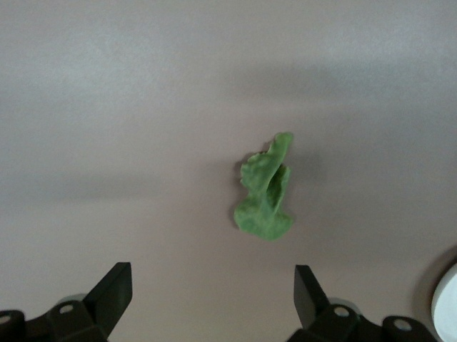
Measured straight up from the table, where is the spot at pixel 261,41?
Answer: roughly 0.000 meters
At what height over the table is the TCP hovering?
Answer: roughly 0.173 meters
